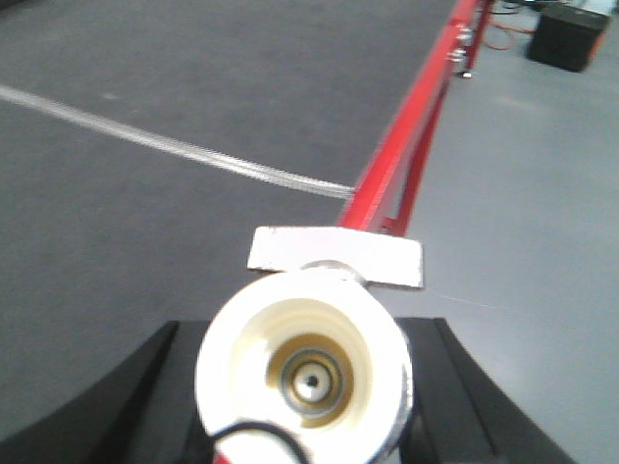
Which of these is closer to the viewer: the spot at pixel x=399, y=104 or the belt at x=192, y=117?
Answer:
The belt at x=192, y=117 is closest.
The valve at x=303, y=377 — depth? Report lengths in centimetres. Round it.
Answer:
I'd estimate 11cm.
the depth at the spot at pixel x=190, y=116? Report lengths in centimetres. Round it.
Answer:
It's roughly 75cm from the lens.
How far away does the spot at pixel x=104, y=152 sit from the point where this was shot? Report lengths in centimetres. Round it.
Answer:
It's roughly 71cm from the lens.
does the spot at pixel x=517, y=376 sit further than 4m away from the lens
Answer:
Nope.
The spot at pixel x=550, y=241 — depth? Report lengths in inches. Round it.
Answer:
74in or so.
